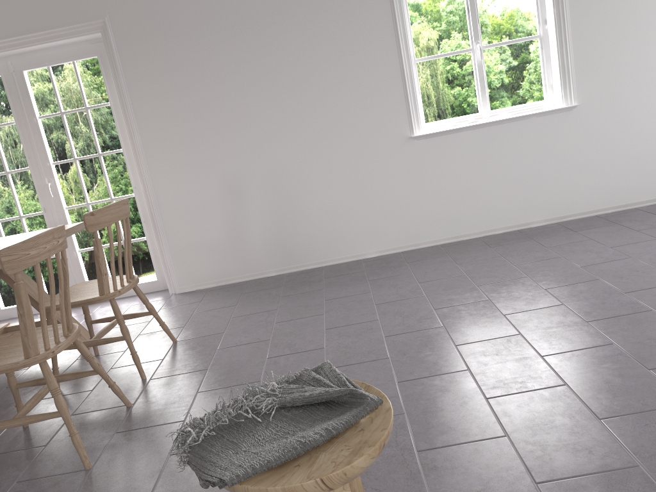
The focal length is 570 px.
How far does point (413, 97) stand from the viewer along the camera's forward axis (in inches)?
166

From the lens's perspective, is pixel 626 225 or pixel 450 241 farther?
pixel 450 241

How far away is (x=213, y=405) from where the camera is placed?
2498 mm

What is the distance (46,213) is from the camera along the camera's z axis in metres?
4.54

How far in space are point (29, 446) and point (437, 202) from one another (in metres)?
3.10

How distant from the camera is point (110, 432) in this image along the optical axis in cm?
244

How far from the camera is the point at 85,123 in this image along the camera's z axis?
173 inches

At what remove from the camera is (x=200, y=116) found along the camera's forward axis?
4.19 metres

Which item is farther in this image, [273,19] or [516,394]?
[273,19]

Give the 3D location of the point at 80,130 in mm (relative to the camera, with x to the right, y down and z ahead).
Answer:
(-1924, -898, 4414)

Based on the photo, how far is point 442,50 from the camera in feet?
14.1

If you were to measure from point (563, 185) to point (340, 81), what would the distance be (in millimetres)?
1869

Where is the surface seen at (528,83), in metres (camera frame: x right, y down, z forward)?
(1.54, -1.25, 4.37)

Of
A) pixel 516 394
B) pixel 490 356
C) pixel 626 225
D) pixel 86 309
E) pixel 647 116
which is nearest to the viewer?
pixel 516 394

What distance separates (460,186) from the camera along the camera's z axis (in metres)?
4.33

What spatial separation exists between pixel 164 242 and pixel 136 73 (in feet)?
4.14

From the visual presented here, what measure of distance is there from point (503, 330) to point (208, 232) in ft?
8.21

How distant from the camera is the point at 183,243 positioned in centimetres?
441

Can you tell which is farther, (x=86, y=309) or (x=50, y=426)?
(x=86, y=309)

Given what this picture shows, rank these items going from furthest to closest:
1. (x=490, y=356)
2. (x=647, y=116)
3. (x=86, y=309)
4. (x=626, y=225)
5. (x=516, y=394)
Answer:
(x=647, y=116) > (x=626, y=225) > (x=86, y=309) > (x=490, y=356) > (x=516, y=394)

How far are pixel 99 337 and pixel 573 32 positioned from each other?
3.76m

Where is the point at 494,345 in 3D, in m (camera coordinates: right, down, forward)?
(0.75, 0.45, 2.54)

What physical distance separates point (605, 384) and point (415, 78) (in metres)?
2.89
